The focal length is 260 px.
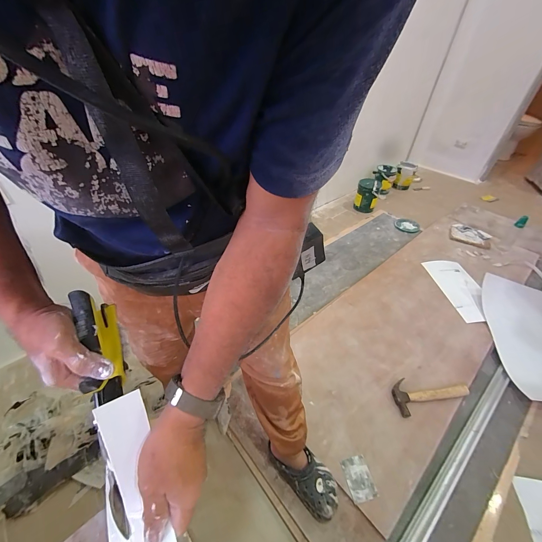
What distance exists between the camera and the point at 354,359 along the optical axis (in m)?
1.079

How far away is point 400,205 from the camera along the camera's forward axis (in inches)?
87.21

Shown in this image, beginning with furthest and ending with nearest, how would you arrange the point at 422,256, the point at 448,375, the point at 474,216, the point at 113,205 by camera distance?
the point at 474,216, the point at 422,256, the point at 448,375, the point at 113,205

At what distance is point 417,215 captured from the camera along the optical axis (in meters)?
2.069

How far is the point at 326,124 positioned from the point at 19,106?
19.1 cm

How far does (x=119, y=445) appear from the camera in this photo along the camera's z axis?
0.260 metres

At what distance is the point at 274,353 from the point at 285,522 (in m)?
0.536

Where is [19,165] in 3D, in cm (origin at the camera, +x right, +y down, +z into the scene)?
(-18.0, -7.6, 18.9)

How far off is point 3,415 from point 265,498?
0.934m

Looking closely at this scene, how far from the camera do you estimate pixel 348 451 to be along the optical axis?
83.3 centimetres

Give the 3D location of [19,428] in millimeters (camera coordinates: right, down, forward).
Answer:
(-806, 505, 847)

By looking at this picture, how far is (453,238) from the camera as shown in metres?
1.776

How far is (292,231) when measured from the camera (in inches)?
9.93

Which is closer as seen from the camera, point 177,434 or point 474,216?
point 177,434

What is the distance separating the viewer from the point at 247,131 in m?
0.189

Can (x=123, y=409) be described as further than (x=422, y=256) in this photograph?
No

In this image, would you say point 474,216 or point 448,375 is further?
point 474,216

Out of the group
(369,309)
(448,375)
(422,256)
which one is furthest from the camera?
(422,256)

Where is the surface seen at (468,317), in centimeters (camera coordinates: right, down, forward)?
(93.9, 22.1, 125.7)

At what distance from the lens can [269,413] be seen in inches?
28.45

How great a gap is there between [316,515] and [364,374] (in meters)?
0.477

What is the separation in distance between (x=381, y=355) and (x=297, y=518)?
62.8cm

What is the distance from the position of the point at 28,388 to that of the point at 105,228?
45.34 inches
